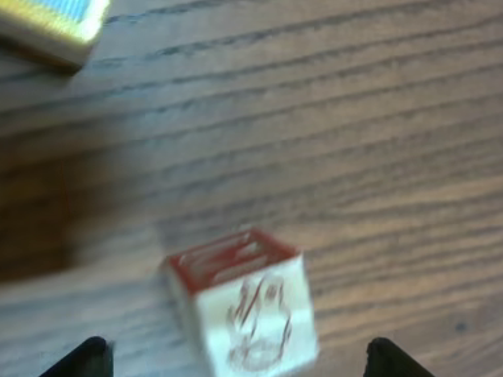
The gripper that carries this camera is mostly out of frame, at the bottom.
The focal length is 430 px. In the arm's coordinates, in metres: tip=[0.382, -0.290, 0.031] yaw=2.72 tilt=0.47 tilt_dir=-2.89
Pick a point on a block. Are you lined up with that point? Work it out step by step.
Block: at (236, 278)
Going straight down, the gripper lands at: (214, 344)
Gap right in the image ≈ 0.006 m
Gap up in the image ≈ 0.016 m
Image right, in the arm's axes = (cos(yaw), sin(yaw)) = (cos(2.72), sin(2.72)) = (-0.912, 0.409)
Image up, in the arm's axes = (-sin(yaw), cos(yaw)) = (-0.409, -0.912)
Move = gap right × image right + gap up × image up = 0.006 × (-0.912, 0.409) + 0.016 × (-0.409, -0.912) = (-0.012, -0.012) m
Target = tip + move = (0.382, -0.290) + (-0.012, -0.012) = (0.370, -0.302) m
Distance to move = √((-0.012)² + (-0.012)²) = 0.017 m
Lined up (within 0.02 m)? 0.017 < 0.02, so yes
